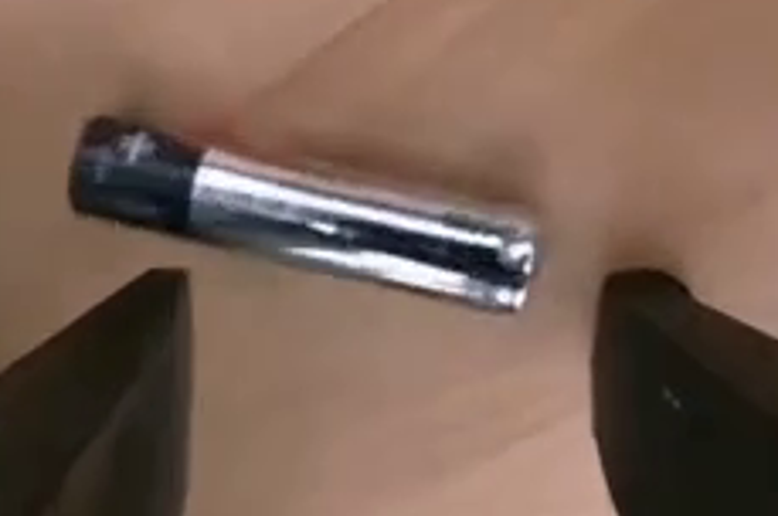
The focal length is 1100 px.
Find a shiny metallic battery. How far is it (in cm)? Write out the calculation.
Location: (307, 215)
Edge pixels: (77, 161), (533, 271)
Span in the image = sqrt((533 - 77)^2 + (271 - 161)^2) = 469 px
True span: about 4.4 cm
Distance from the camera = focal length * true span / span in the image = 1100 * 4.4 / 469 = 10.3 cm
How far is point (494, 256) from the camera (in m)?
0.099
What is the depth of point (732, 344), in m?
0.086
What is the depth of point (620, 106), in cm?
9.2
